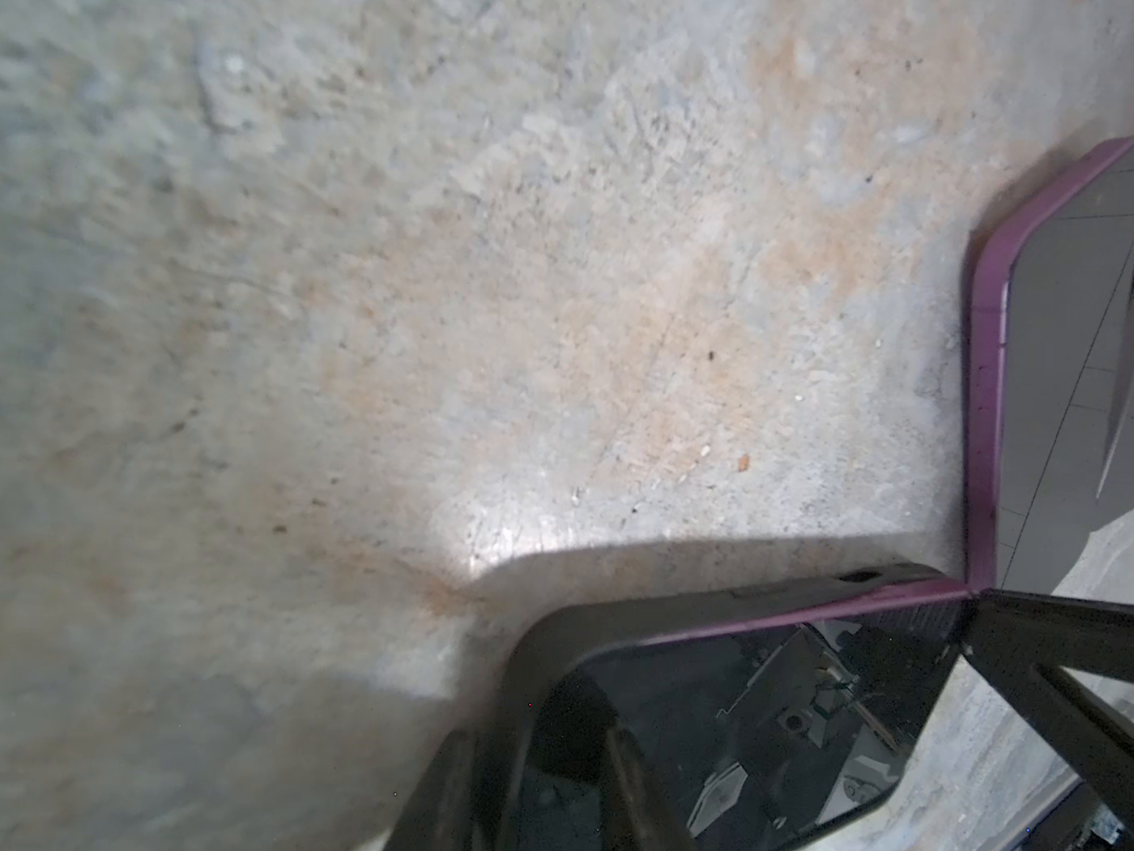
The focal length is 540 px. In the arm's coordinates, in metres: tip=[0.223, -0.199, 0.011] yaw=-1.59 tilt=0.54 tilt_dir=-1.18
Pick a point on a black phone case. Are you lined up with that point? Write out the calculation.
Black phone case: pixel (546, 627)
Where the gripper would land: (529, 761)
Offset right in the picture: about 0.006 m
Offset up in the picture: about 0.020 m
Picture right, in the arm's axes = (cos(yaw), sin(yaw)) = (cos(-1.59), sin(-1.59)) = (-0.019, -1.000)
Picture up, in the arm's axes = (-sin(yaw), cos(yaw)) = (1.000, -0.019)
Move = offset right * picture right + offset up * picture up = 0.006 * (-0.019, -1.000) + 0.020 * (1.000, -0.019) = (0.020, -0.006) m
Goal = tip + move = (0.223, -0.199) + (0.020, -0.006) = (0.243, -0.205) m
Distance to move = sqrt(0.020^2 + (-0.006)^2) = 0.021 m
Lined up (within 0.02 m)? 0.021 >= 0.02, so no
